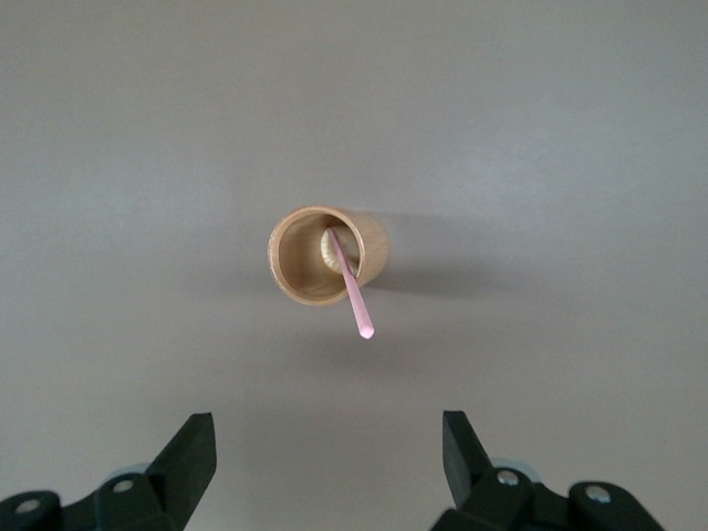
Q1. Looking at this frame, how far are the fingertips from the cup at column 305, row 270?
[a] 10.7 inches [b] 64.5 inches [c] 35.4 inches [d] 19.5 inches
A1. a

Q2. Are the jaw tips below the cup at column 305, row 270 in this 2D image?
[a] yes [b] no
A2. a

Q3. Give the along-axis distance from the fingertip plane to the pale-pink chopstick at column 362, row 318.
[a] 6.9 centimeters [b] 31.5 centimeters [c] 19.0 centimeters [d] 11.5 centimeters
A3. d

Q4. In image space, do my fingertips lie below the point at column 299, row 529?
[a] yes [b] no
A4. b

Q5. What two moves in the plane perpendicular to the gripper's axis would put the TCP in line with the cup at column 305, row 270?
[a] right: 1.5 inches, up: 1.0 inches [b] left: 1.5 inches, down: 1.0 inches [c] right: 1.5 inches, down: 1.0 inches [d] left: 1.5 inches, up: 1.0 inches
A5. d

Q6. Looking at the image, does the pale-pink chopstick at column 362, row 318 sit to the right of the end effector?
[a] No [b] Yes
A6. b

